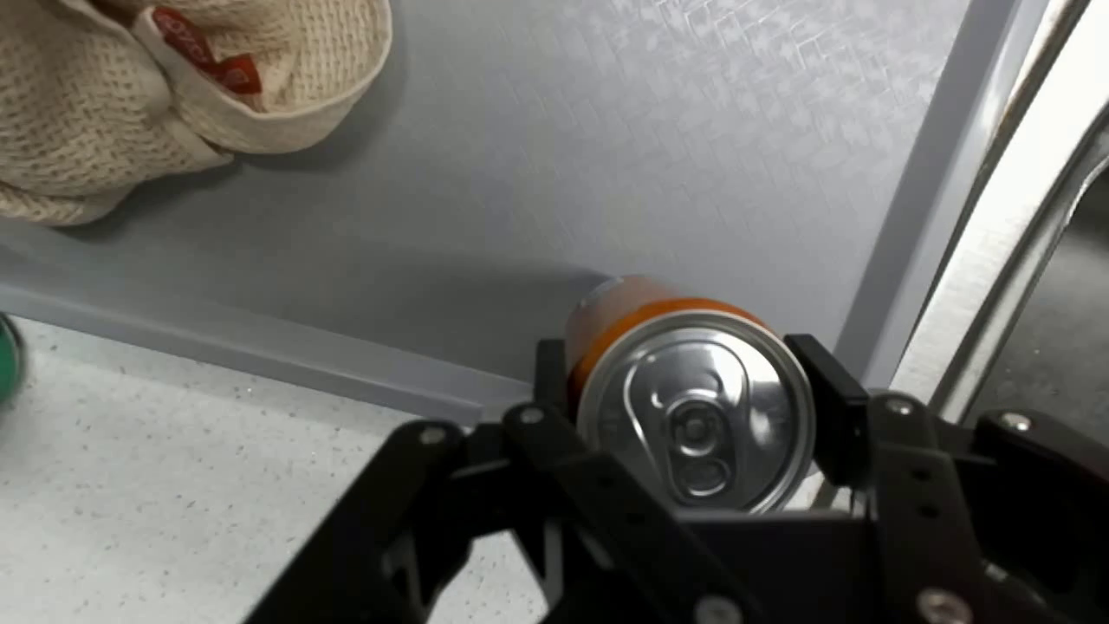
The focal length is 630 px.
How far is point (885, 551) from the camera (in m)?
0.078
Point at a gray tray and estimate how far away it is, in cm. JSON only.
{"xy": [583, 139], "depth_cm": 25.5}
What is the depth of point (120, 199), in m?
0.251
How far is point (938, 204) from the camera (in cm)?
25.0
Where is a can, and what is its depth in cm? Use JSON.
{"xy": [690, 393], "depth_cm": 14.9}
